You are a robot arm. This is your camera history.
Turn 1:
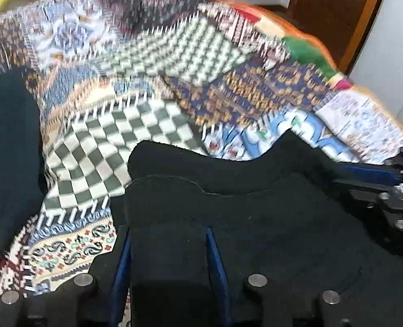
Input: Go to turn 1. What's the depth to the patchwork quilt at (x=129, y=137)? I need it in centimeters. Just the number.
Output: 24.2
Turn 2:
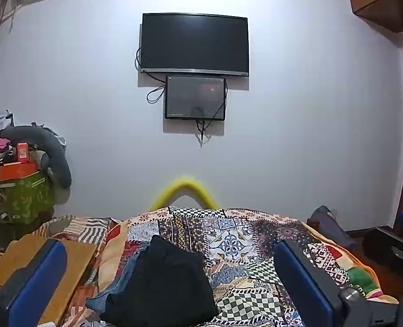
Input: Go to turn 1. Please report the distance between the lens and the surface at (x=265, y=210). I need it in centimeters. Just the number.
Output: 16.0
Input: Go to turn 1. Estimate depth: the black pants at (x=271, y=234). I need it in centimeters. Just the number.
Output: 15.0
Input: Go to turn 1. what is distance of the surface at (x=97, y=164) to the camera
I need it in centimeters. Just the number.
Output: 21.6
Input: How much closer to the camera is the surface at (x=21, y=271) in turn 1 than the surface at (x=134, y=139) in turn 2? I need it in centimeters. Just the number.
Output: 151.9
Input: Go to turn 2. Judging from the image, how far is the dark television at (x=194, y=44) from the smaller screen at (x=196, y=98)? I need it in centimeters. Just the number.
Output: 37.6
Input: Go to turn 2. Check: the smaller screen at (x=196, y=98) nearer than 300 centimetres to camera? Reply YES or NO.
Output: YES
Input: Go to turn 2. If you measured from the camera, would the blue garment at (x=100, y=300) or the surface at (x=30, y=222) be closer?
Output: blue garment at (x=100, y=300)
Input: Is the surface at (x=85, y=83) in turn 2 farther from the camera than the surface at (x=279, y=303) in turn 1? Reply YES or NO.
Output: YES
